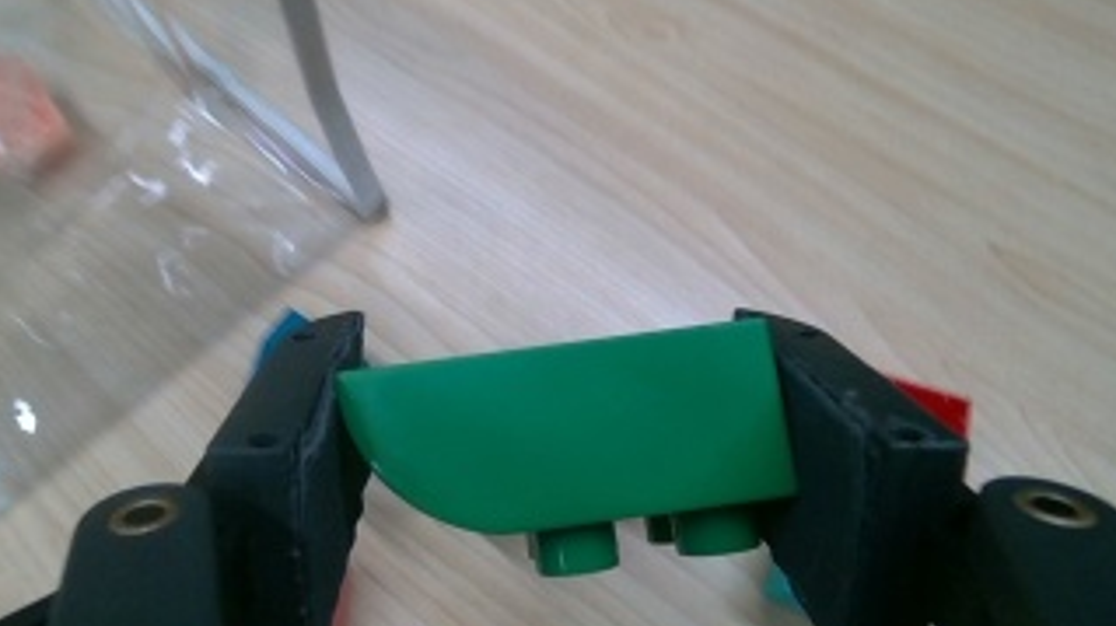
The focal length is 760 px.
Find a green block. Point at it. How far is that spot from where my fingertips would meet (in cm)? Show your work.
Where the fingertips would meet: pixel (541, 373), depth ≈ 11.2 cm
Green block: pixel (547, 442), depth ≈ 8.3 cm
Ahead = object depth − fingertip depth = 8.3 − 11.2 = -2.9 cm
Right of the fingertips ≈ -0.2 cm
Down from the fingertips ≈ 0.5 cm
Total distance = √(ahead² + right² + down²) = √((-2.9)² + (-0.2)² + 0.5²) = 2.9 cm
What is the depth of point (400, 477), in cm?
8.4
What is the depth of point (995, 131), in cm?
30.4
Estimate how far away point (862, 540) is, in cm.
7.2
